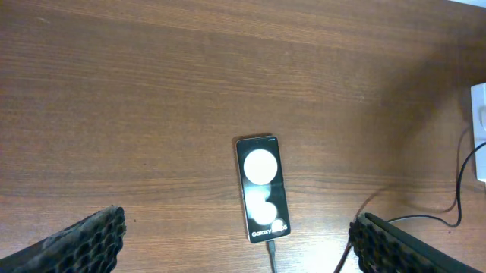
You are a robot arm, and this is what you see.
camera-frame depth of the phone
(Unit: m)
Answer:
0.402
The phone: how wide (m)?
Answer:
0.070
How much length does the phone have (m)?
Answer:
0.166
